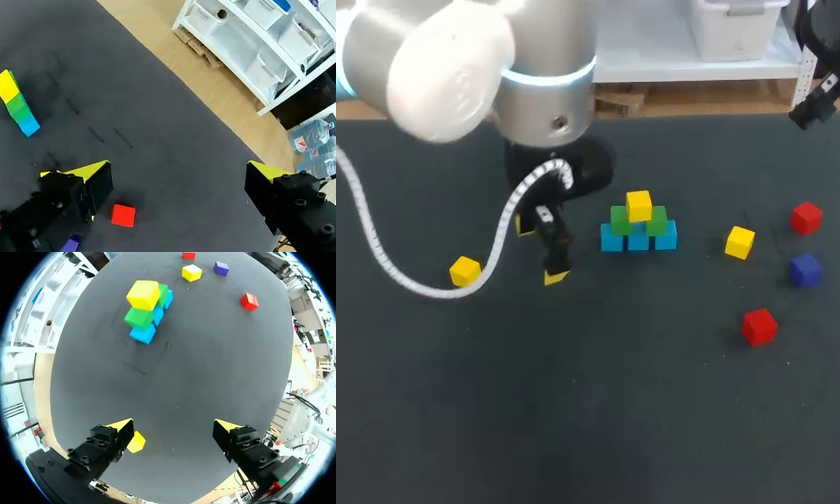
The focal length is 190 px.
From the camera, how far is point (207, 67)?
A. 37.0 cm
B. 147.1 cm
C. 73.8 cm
B

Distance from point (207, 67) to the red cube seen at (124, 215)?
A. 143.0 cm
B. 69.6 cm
A

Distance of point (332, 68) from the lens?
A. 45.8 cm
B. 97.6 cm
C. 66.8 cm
B

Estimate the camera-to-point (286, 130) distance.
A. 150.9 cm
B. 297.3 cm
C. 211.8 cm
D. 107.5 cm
A

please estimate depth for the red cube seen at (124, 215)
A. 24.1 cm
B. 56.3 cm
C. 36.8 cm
A

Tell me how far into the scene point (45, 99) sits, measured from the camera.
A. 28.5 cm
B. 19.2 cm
A

